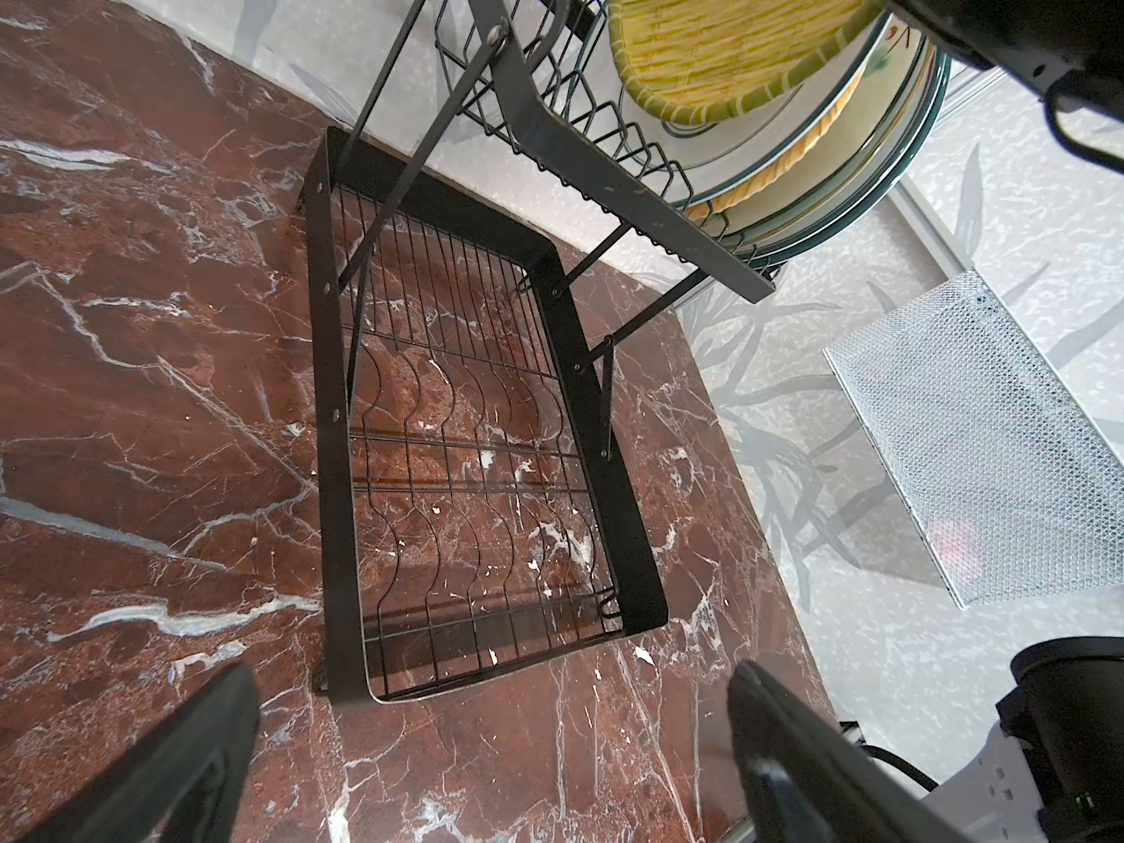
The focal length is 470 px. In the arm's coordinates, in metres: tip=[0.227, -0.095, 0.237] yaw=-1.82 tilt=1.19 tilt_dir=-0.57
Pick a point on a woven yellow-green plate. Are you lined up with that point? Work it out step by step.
Woven yellow-green plate: pixel (719, 58)
Spot straight below the gripper: (220, 738)
Offset right in the image ≈ 0.095 m
Offset up in the image ≈ 0.282 m
Image right, in the arm's axes = (cos(yaw), sin(yaw)) = (cos(-1.82), sin(-1.82)) = (-0.247, -0.969)
Image up, in the arm's axes = (-sin(yaw), cos(yaw)) = (0.969, -0.247)
Move = offset right × image right + offset up × image up = 0.095 × (-0.247, -0.969) + 0.282 × (0.969, -0.247) = (0.250, -0.162) m
New position = tip + move = (0.227, -0.095) + (0.250, -0.162) = (0.477, -0.257) m
Distance to move = √(0.250² + (-0.162)²) = 0.298 m
Lined up (within 0.02 m)? 0.298 ≥ 0.02, so no
